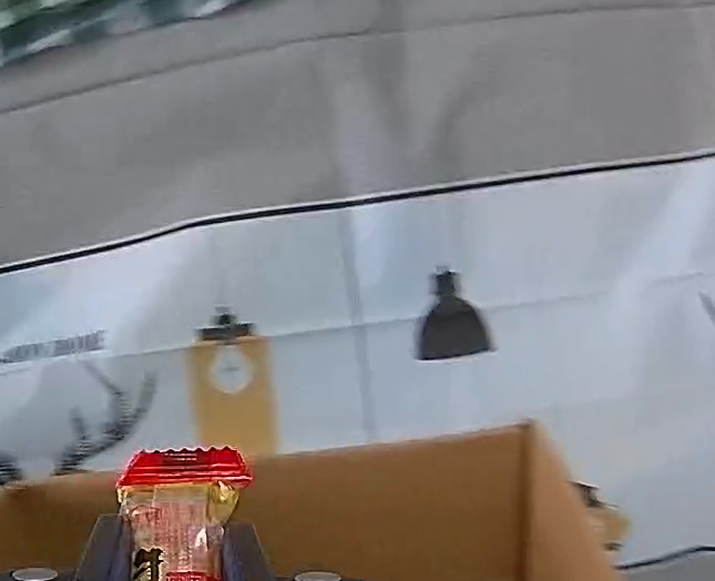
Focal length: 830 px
Which is the far one, point column 374, row 28 or point column 645, row 536?
Point column 374, row 28.
point column 542, row 578 vs point column 317, row 11, which is further away
Point column 317, row 11.
Work out whether point column 323, row 522 or point column 540, row 416 is the more distant one.
Point column 540, row 416.
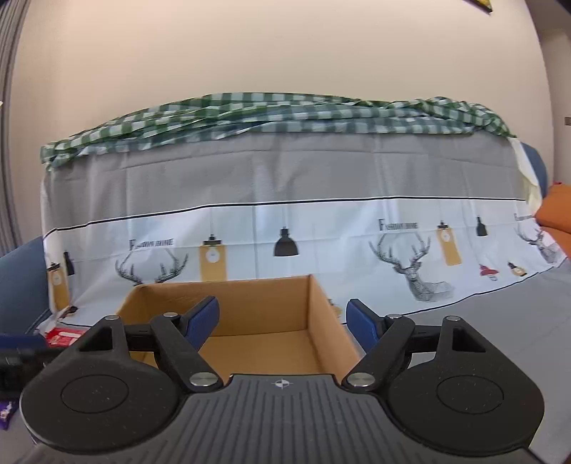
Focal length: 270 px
point column 161, row 298 vs point column 328, row 172, which is further away
Point column 328, row 172.
